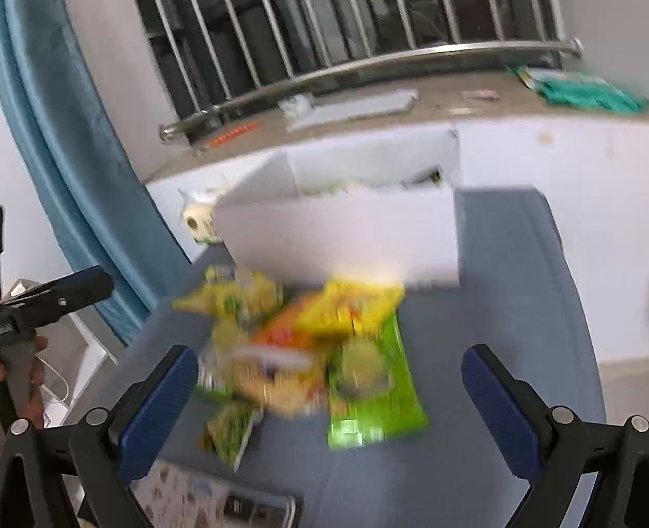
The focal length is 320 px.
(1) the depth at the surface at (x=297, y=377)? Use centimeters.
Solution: Approximately 24.8 centimeters
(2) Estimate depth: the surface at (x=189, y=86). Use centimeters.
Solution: Approximately 87.9 centimeters
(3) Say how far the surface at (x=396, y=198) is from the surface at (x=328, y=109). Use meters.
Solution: Approximately 0.526 meters
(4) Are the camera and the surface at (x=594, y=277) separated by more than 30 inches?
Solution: No
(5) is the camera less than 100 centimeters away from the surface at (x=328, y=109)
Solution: Yes
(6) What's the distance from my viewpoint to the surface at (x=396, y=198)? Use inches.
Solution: Approximately 11.1 inches
